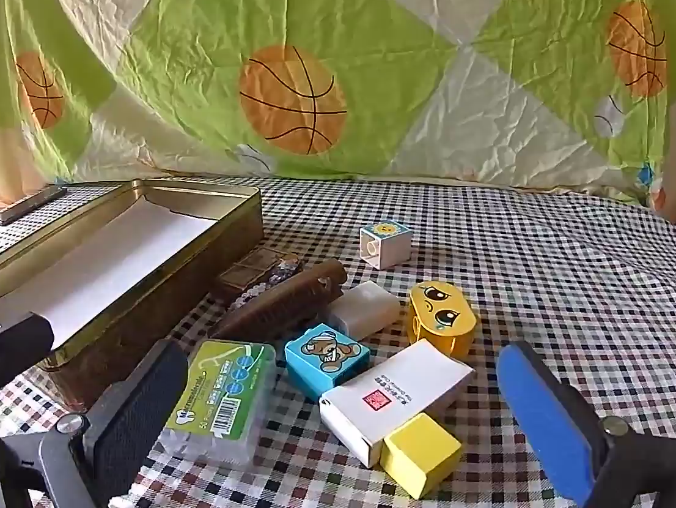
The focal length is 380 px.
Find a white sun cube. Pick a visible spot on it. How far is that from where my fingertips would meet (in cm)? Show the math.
Where the fingertips would meet: at (345, 338), depth ≈ 12.9 cm
White sun cube: at (387, 242), depth ≈ 33.6 cm
Forward = object depth − fingertip depth = 33.6 − 12.9 = 20.7 cm
Right of the fingertips ≈ 4.0 cm
Down from the fingertips ≈ -2.9 cm
Distance = √(forward² + right² + down²) = √(20.7² + 4.0² + (-2.9)²) = 21.3 cm
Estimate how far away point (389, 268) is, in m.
0.345
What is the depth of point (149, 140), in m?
0.565
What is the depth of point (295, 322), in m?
0.244
